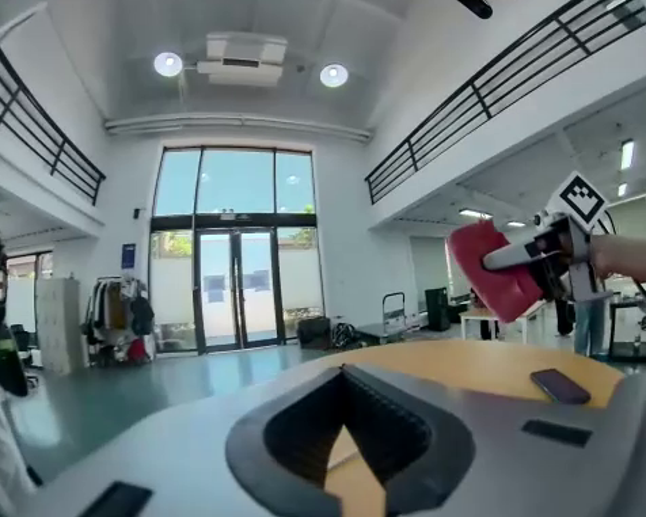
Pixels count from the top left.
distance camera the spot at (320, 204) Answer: approximately 4.35 meters
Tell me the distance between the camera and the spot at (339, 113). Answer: approximately 4.42 meters
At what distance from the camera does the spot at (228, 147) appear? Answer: approximately 4.03 meters
